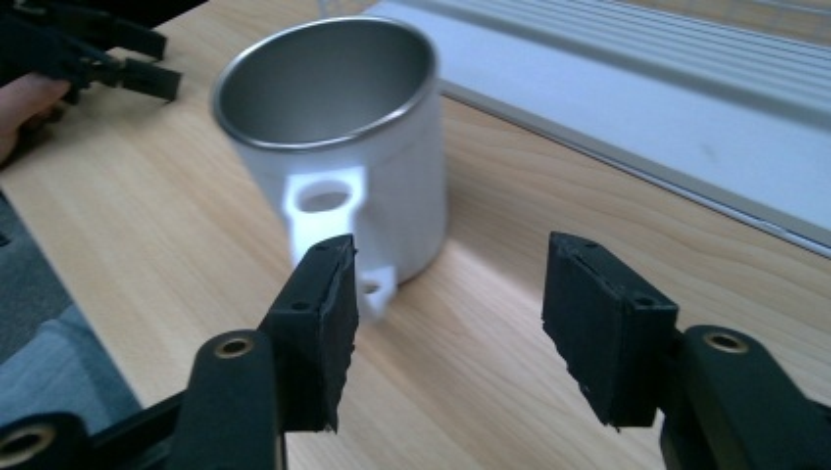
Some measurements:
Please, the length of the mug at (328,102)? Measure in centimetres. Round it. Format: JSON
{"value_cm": 12}
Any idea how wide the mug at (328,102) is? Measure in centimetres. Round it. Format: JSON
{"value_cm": 7}
